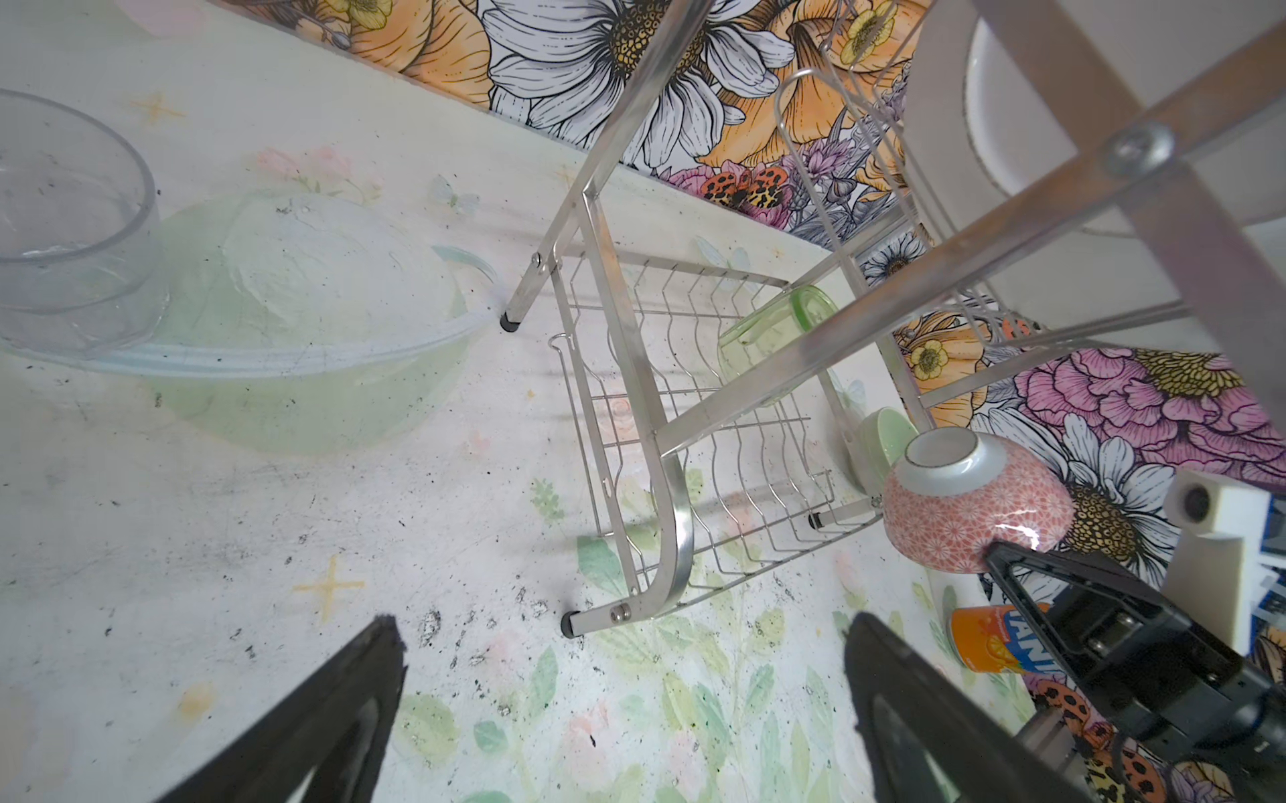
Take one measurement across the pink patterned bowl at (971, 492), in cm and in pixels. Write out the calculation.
Physical span ≈ 9.3 cm
Opposite edges: (961, 572), (995, 436)
Span in pixels = sqrt((995 - 961)^2 + (572 - 436)^2) = 140 px
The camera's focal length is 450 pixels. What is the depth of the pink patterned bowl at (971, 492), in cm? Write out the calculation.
Depth = focal length * physical span / span in pixels = 450 * 9.3 / 140 = 29.9 cm
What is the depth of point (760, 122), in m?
0.60
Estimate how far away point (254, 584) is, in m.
0.24
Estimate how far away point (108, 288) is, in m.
0.20
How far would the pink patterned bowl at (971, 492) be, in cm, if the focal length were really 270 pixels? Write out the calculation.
Depth = focal length * physical span / span in pixels = 270 * 9.3 / 140 = 17.9 cm
